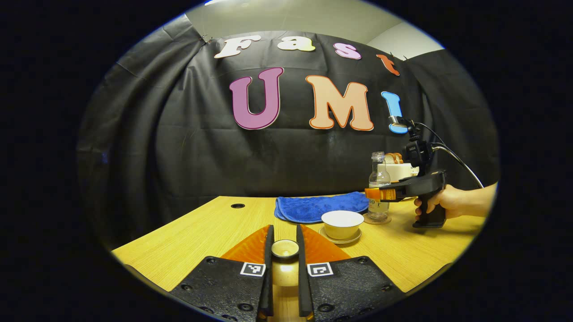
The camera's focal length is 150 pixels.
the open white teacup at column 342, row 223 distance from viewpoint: 21.8 centimeters
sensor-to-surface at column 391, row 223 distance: 25.5 centimeters
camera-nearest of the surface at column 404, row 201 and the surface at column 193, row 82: the surface at column 404, row 201
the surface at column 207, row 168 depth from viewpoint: 56.8 centimeters
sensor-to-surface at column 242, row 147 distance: 58.4 centimeters
